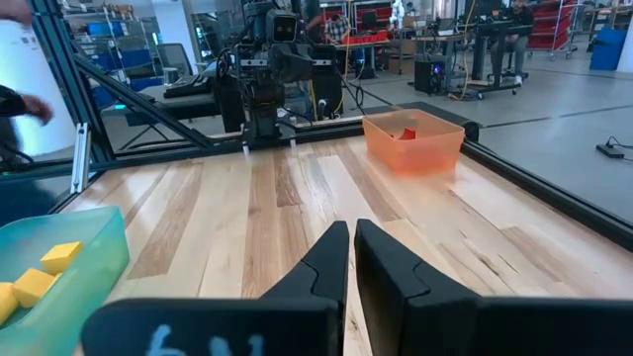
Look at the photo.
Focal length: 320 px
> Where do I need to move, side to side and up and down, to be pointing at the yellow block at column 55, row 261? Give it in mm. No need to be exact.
Adjust 277 millimetres to the left and 133 millimetres down.
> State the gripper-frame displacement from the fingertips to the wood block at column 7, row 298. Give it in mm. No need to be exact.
Should be 324 millimetres to the left, 167 millimetres down and 161 millimetres forward.
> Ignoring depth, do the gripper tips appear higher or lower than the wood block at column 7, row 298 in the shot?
In the shot, the gripper tips appear higher than the wood block at column 7, row 298.
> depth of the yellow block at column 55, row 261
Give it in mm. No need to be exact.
It's 320 millimetres away.
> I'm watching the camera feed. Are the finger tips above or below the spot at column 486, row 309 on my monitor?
The finger tips appear above the spot at column 486, row 309 in the photo.
